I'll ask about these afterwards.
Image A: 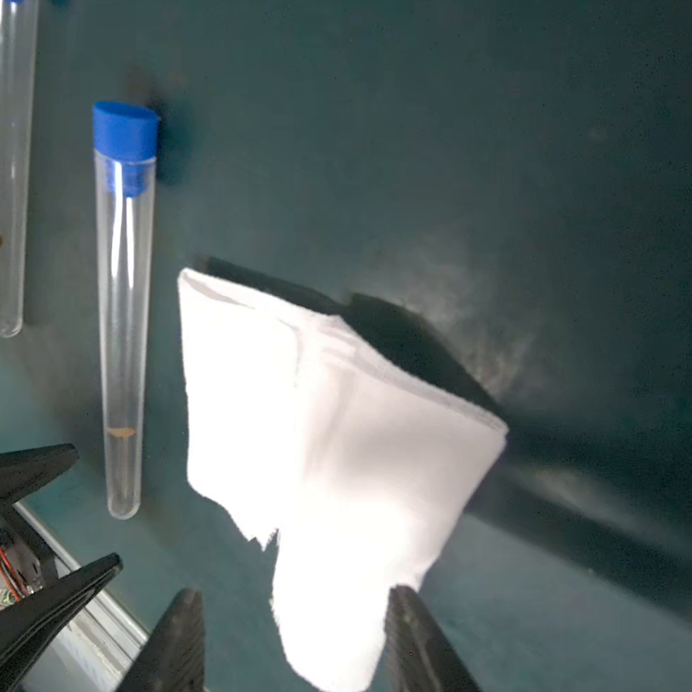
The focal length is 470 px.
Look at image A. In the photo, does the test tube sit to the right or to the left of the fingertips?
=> Left.
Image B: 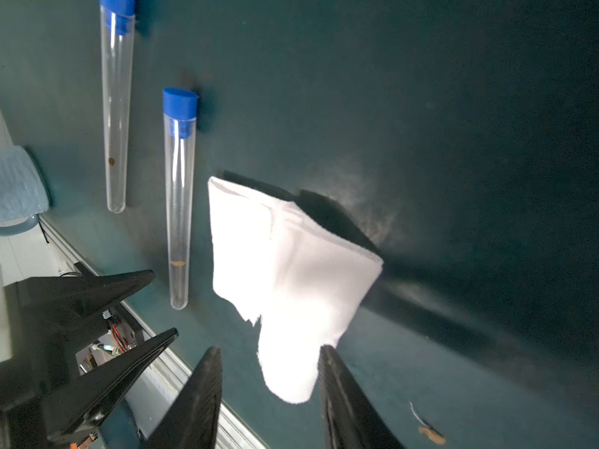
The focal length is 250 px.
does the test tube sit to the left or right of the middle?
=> Left.
